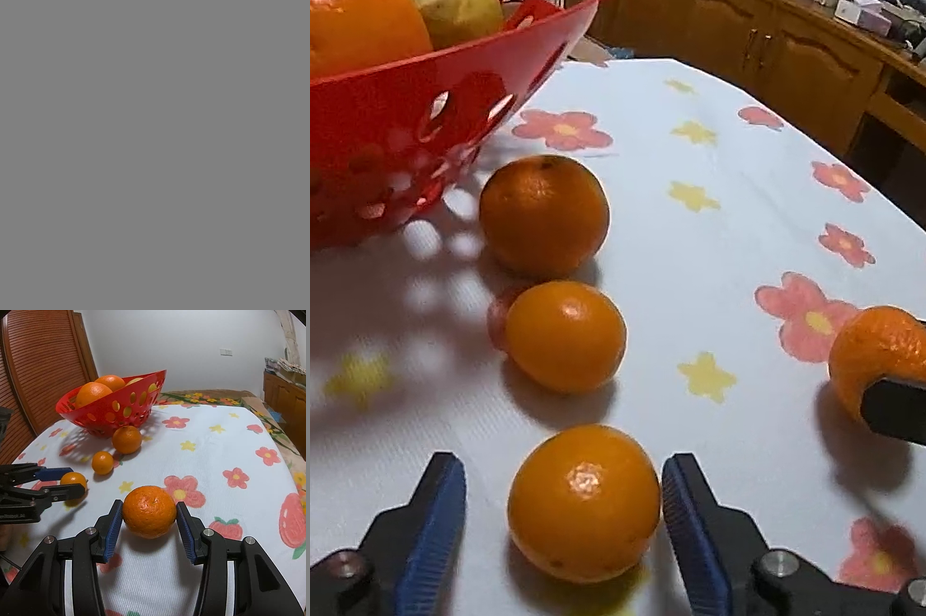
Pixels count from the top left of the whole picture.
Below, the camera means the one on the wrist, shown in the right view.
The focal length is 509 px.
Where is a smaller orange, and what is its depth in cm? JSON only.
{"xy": [585, 502], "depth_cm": 10.1}
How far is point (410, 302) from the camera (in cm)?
16.9
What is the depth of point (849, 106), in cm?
108.6
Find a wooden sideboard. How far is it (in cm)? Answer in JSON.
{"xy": [778, 27], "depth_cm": 116.0}
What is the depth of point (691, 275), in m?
0.200
